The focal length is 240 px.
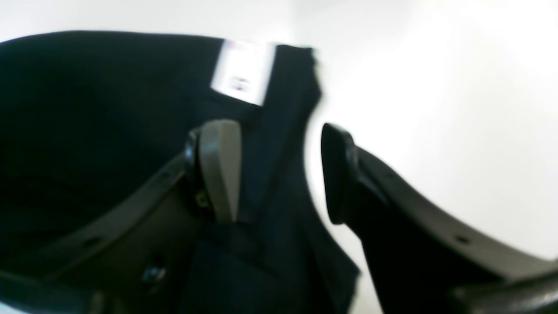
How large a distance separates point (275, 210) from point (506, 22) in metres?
0.393

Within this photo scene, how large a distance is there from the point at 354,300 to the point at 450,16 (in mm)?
325

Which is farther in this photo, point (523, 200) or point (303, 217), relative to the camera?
point (523, 200)

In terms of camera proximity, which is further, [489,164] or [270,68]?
[489,164]

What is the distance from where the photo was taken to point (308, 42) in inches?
8.53

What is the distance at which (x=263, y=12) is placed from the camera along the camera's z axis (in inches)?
8.15

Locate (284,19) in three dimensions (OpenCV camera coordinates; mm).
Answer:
(5, -122, 212)

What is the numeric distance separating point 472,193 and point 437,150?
64 millimetres

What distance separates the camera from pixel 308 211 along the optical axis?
0.638 ft

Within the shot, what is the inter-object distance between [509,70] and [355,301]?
1.116 feet

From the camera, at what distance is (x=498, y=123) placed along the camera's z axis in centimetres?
28.1

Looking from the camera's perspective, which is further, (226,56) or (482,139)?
(482,139)

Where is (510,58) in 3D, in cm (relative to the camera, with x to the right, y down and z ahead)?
(29.6, -12.7, 30.2)

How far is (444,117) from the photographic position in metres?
0.256

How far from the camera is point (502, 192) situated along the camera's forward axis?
0.880 ft

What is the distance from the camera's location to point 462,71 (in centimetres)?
27.2

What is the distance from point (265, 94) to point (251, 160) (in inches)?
2.23

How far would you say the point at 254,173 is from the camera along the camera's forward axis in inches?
7.39

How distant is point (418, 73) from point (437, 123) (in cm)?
5.6

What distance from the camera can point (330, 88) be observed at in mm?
218

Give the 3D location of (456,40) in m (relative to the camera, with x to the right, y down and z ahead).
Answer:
(0.205, -0.136, 0.275)
